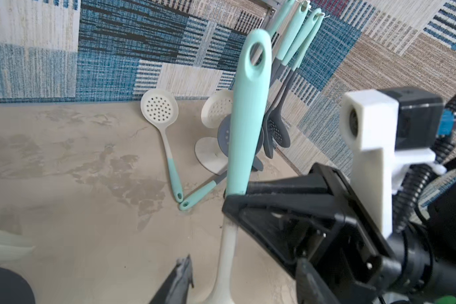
In the tool frame, what's the up-or-down component of the offset to the mint-green handle seen at (249,98) from the tool axis? 4.8 centimetres up.
How far should the hand move laterally to line up with the mint-green handle seen at (249,98)? About 0.3 centimetres right.
find the forward offset of the mint-green handle seen at (249,98) from the fingertips along the approach axis Around 7.2 centimetres to go.
